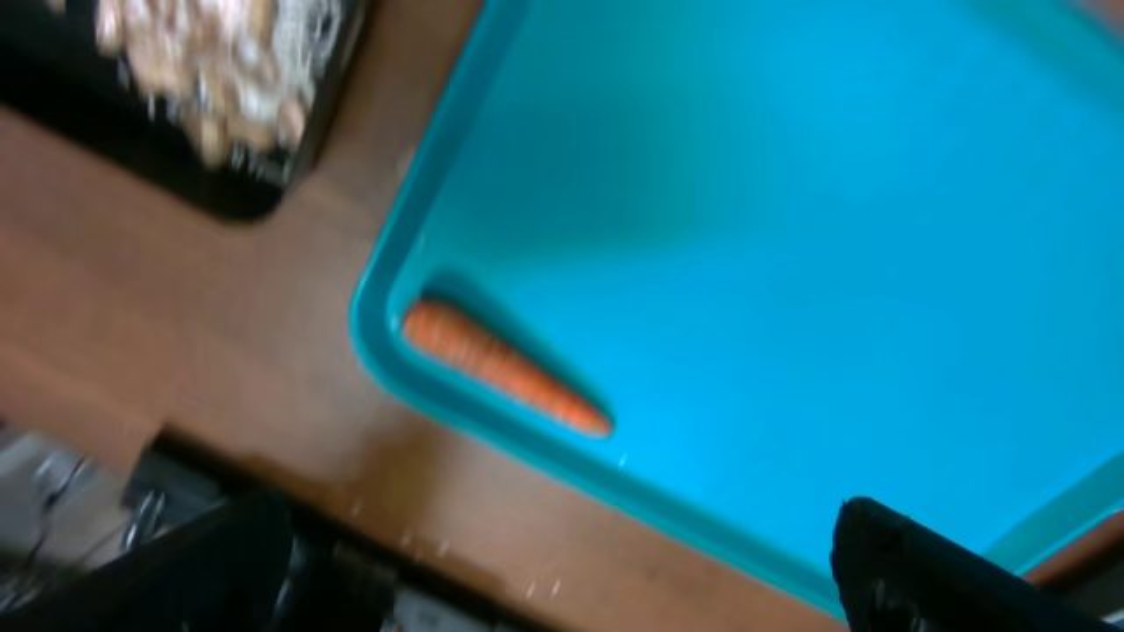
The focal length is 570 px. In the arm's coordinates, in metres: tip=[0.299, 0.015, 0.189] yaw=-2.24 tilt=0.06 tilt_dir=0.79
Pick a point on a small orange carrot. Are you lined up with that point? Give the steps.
Small orange carrot: pixel (443, 332)
Going straight down, the gripper lands at: (587, 210)
Offset right in the image ≈ -0.067 m
Offset up in the image ≈ -0.054 m
Image right, in the arm's axes = (cos(yaw), sin(yaw)) = (cos(-2.24), sin(-2.24)) = (-0.620, -0.784)
Image up, in the arm's axes = (-sin(yaw), cos(yaw)) = (0.784, -0.620)
Move = offset right × image right + offset up × image up = -0.067 × (-0.620, -0.784) + (-0.054) × (0.784, -0.620) = (-0.001, 0.086) m
Target = tip + move = (0.299, 0.015) + (-0.001, 0.086) = (0.298, 0.101) m
Distance to move = √((-0.001)² + 0.086²) = 0.086 m
Lined up (within 0.02 m)? 0.086 ≥ 0.02, so no
